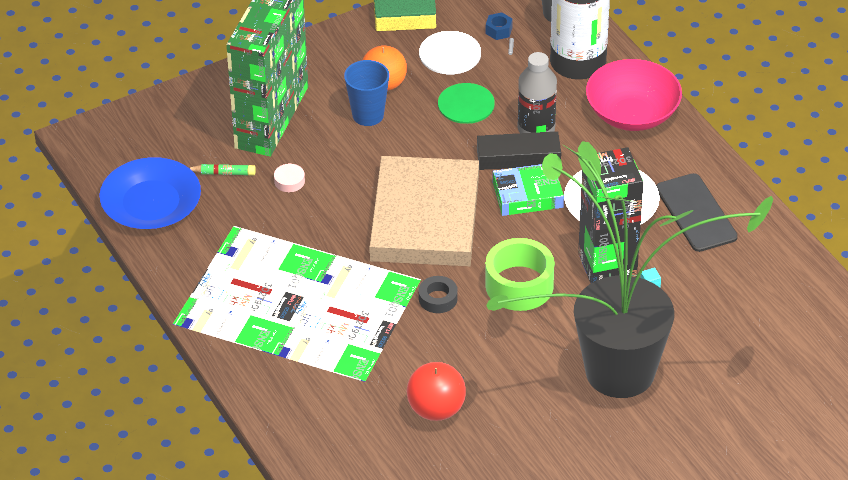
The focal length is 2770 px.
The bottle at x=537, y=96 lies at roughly 4.1 metres from the camera.
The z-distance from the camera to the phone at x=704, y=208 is 4.1 metres.
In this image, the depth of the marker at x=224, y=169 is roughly 4.1 metres.
